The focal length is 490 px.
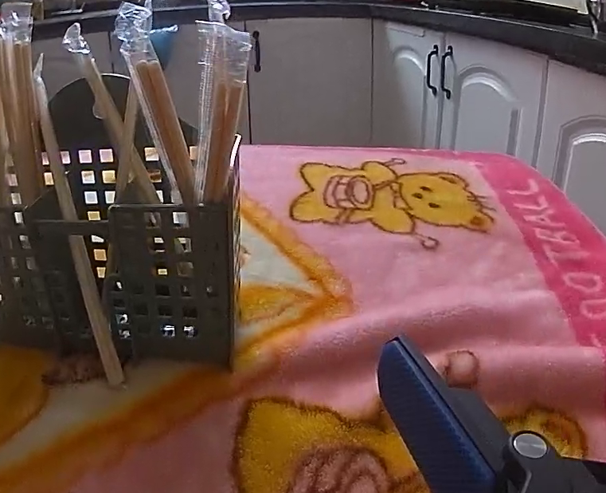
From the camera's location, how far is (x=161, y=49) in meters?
1.255

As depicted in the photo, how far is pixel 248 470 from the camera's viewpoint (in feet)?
0.728

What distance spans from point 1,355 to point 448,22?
3.489 ft

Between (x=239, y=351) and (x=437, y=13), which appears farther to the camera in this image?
(x=437, y=13)

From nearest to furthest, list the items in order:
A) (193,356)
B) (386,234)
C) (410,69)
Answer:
(193,356)
(386,234)
(410,69)

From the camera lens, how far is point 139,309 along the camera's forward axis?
0.266 meters

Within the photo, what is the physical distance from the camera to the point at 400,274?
1.255ft

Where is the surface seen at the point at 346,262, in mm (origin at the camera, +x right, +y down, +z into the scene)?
(35, 13, 396)

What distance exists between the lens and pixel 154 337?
0.276 meters

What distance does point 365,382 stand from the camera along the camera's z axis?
0.907 feet

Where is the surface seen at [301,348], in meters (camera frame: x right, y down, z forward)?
(0.000, 0.061, 0.293)

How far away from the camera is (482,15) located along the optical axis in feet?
2.902

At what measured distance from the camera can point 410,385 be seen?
10.5 cm

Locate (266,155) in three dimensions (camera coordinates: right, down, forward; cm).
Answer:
(-4.5, -11.4, 61.2)

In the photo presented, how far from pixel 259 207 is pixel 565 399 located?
13.15 inches

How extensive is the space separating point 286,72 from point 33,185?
1.284 metres

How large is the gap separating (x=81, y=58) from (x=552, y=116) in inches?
30.47

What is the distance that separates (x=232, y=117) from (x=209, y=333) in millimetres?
133

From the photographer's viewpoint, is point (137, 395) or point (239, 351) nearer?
point (137, 395)

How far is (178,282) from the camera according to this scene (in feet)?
0.841

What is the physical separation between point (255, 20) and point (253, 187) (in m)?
1.034

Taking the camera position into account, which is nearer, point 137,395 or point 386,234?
point 137,395

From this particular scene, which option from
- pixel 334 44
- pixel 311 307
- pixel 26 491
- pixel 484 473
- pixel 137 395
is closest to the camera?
pixel 484 473
